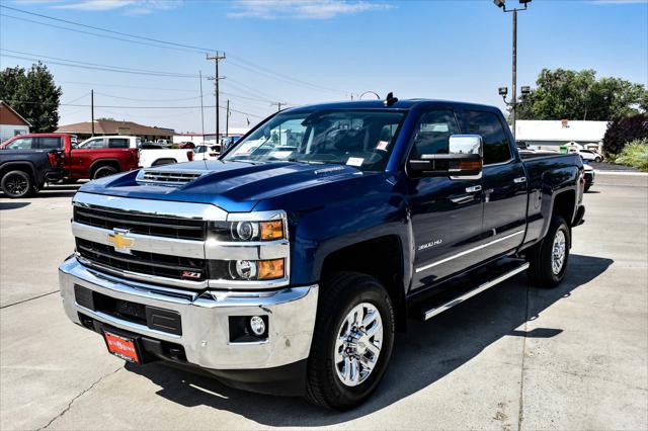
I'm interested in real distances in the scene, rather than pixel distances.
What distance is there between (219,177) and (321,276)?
842mm

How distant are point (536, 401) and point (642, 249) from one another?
617 cm

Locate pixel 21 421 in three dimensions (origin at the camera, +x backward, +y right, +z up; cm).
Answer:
(-324, -179, -122)

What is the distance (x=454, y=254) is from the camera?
4.23m

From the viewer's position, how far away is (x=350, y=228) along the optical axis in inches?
124

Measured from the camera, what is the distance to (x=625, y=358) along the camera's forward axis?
418cm

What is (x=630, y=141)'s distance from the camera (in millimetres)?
45438

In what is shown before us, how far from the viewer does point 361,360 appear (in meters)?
3.35

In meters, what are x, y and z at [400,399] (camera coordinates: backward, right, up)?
(-3.50, 0.49, -1.18)

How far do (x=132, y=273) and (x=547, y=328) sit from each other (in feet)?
11.8

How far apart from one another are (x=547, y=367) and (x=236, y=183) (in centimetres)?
265

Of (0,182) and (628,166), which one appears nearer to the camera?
(0,182)

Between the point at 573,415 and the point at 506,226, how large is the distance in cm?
201

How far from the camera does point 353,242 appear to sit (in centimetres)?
317

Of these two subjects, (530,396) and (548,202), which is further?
(548,202)

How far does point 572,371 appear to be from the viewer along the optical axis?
3918 mm

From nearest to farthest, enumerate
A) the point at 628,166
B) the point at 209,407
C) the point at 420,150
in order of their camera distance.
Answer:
the point at 209,407 → the point at 420,150 → the point at 628,166

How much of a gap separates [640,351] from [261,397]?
302cm

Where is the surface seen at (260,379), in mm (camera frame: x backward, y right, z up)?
(-2859, -331, -861)

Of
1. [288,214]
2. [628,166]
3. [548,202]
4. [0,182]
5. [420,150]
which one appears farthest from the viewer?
[628,166]

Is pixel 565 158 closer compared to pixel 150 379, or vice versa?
pixel 150 379

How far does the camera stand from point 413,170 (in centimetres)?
374

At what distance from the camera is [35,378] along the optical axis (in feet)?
12.5
